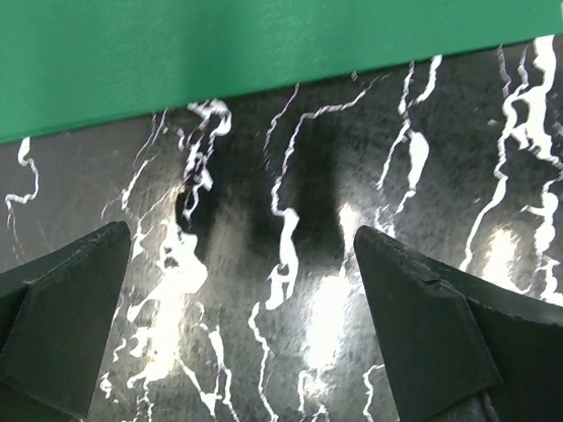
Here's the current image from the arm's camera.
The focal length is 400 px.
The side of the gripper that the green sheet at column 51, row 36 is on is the left.
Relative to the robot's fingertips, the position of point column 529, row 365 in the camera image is lower.
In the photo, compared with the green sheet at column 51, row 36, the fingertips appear lower.
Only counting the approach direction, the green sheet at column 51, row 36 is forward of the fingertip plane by 9.9 cm.
